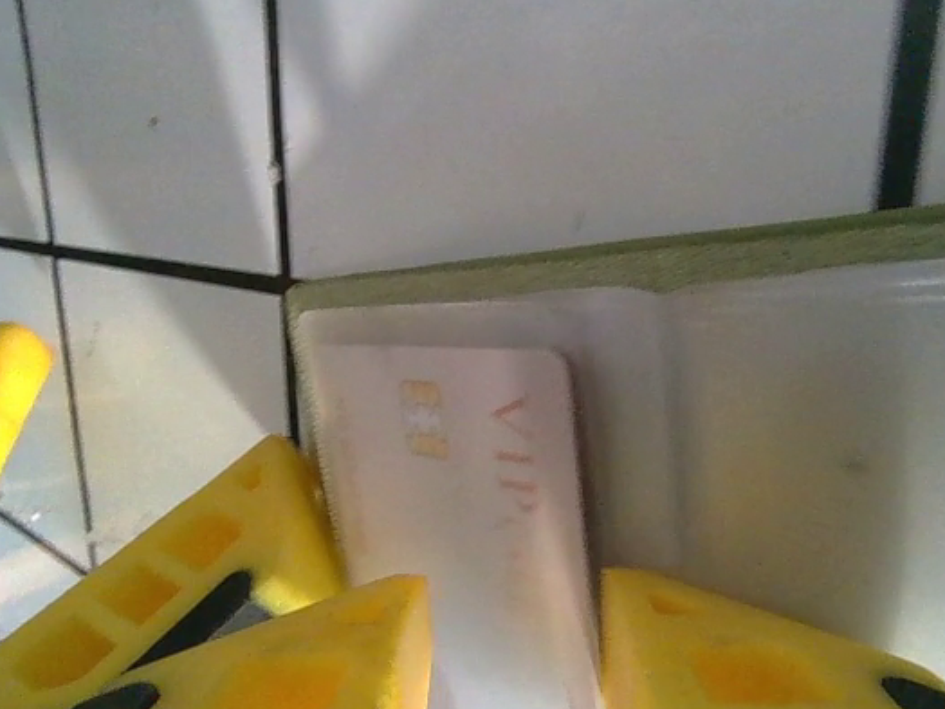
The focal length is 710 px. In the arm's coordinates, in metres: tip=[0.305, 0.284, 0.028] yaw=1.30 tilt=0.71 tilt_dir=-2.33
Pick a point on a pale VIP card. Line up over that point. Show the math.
Pale VIP card: at (446, 442)
Spot straight below the gripper: (555, 578)
Error right in the picture ≈ -0.018 m
Error up in the picture ≈ 0.018 m
Picture right, in the arm's axes = (cos(yaw), sin(yaw)) = (cos(1.30), sin(1.30)) = (0.267, 0.964)
Picture up, in the arm's axes = (-sin(yaw), cos(yaw)) = (-0.964, 0.267)
Move = error right × picture right + error up × picture up = -0.018 × (0.267, 0.964) + 0.018 × (-0.964, 0.267) = (-0.022, -0.013) m
Goal = tip + move = (0.305, 0.284) + (-0.022, -0.013) = (0.283, 0.271) m
Length of the move = √((-0.022)² + (-0.013)²) = 0.026 m
Lined up before moving (within 0.02 m)? 0.026 ≥ 0.02, so no
